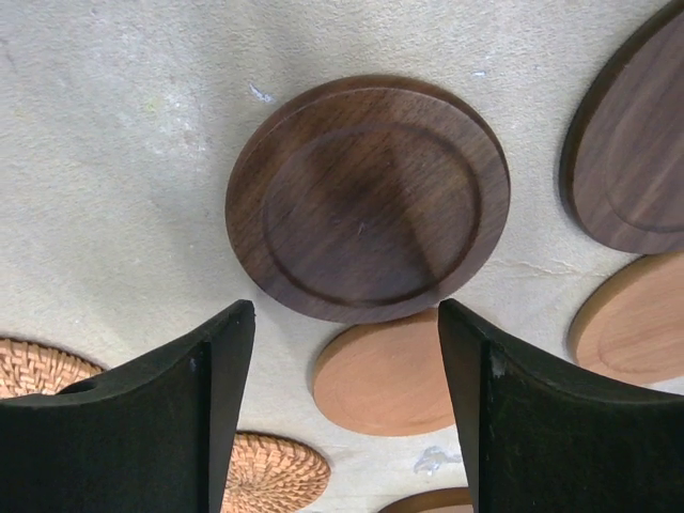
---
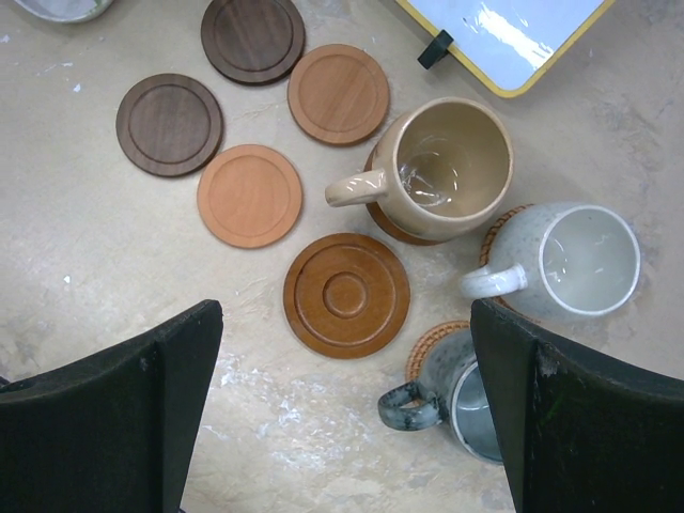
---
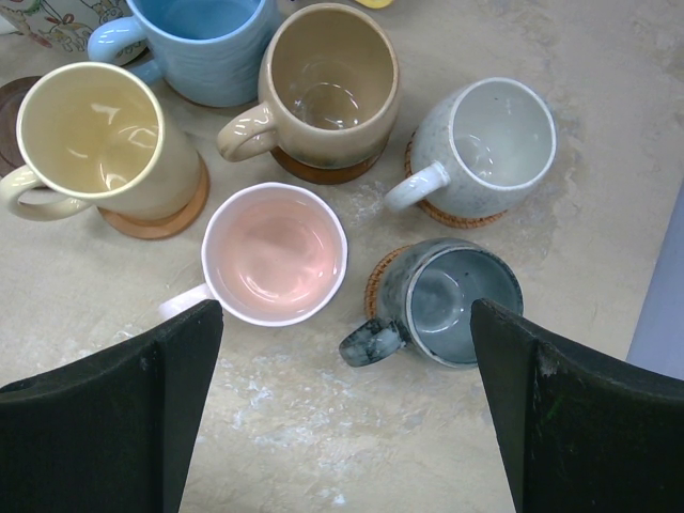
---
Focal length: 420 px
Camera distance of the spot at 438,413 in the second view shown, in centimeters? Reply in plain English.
Looks like 29.6 centimetres.
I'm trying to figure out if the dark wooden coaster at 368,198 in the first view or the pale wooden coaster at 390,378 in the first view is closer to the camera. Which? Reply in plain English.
The dark wooden coaster.
